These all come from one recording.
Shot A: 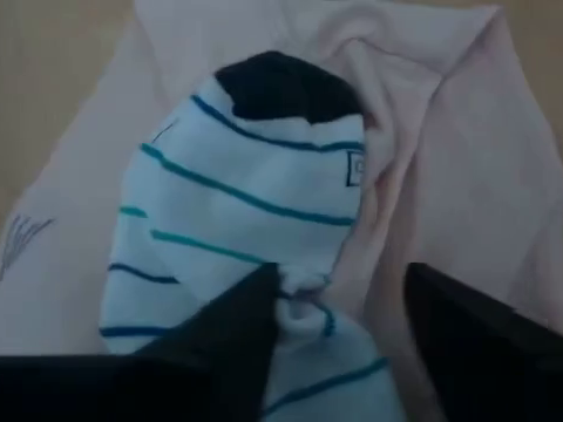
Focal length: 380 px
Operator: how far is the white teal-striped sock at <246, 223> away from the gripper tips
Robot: 3.2 cm.
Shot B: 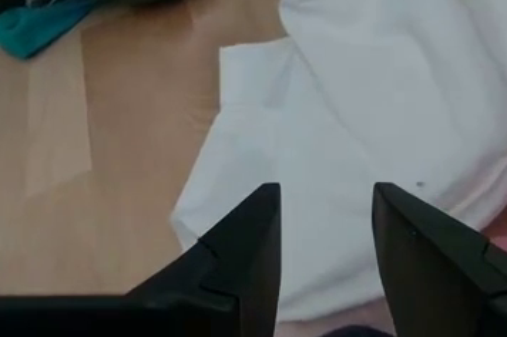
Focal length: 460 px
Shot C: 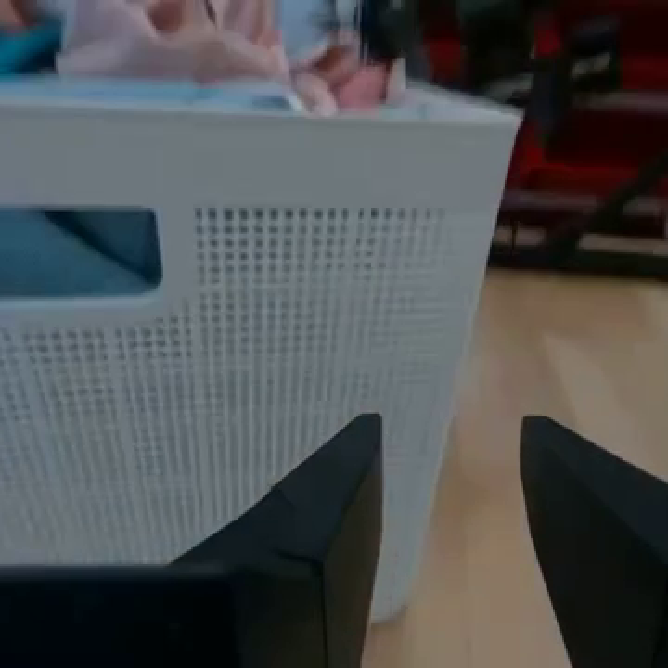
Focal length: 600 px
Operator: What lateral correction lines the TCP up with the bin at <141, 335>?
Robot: Left: 8.7 cm.
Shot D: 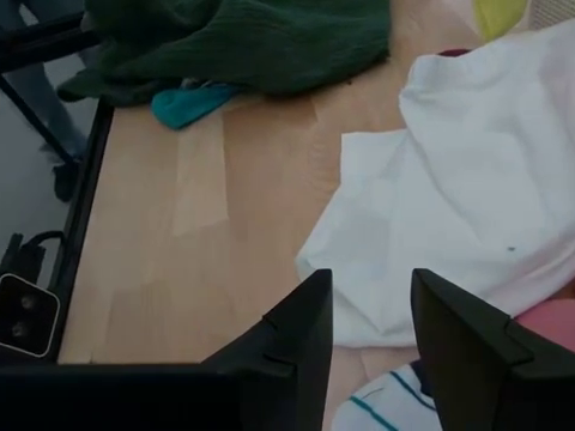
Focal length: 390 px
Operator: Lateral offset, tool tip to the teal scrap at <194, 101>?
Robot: Left: 14.7 cm.
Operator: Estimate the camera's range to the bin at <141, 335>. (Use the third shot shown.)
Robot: 17.5 cm.
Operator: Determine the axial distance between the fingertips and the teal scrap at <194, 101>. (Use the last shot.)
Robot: 29.6 cm.
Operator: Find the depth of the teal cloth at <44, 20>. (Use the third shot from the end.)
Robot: 36.0 cm.
